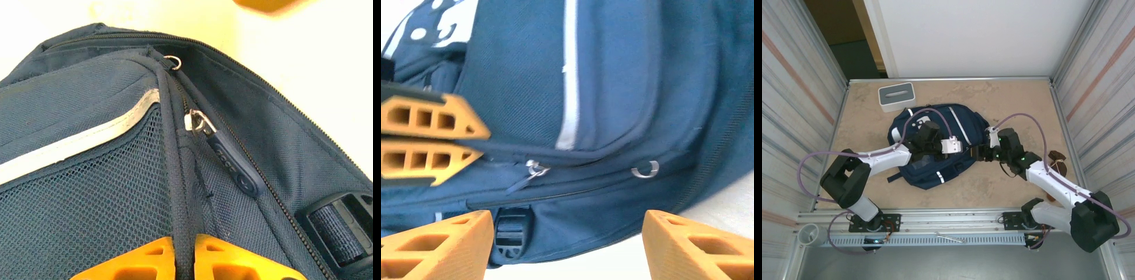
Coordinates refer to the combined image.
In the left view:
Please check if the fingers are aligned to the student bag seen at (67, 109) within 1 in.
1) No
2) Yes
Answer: 1) No
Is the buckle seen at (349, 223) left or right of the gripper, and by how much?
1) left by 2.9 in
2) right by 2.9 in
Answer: 2) right by 2.9 in
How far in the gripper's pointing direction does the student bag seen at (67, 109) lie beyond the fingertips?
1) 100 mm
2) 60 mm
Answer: 2) 60 mm
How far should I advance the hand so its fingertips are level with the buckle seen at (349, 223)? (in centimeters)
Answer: 2.4 cm
